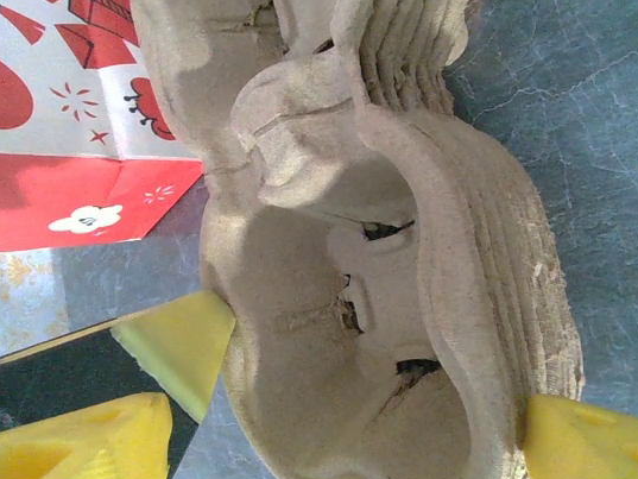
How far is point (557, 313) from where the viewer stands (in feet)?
0.351

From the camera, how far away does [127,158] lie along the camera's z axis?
0.241 metres

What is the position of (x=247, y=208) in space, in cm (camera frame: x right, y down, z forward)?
(-2.3, -1.0, 15.3)

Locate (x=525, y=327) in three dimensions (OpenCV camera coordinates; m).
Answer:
(0.045, 0.019, 0.097)

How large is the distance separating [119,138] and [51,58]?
0.154 ft

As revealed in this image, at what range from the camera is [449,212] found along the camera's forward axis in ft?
0.306

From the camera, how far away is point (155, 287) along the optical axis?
0.346 metres

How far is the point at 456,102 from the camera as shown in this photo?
0.168 meters

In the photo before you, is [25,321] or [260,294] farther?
[25,321]

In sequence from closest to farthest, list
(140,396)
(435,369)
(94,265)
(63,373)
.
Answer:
1. (140,396)
2. (63,373)
3. (435,369)
4. (94,265)

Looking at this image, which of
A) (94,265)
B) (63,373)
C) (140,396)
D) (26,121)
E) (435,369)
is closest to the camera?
(140,396)

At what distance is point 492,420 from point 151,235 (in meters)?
0.298

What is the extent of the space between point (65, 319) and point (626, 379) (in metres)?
0.501

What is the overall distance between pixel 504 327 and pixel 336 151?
0.202 feet

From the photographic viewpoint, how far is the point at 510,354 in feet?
0.297

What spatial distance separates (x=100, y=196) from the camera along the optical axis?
0.834 feet

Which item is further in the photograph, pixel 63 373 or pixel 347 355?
pixel 347 355

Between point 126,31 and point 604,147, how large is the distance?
25.3 centimetres

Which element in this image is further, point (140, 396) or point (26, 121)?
point (26, 121)

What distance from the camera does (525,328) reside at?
0.097 meters

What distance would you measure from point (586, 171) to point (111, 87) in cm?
22.8

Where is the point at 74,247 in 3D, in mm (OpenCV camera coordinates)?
(-232, 8, 453)

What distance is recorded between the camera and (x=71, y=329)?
1.576ft
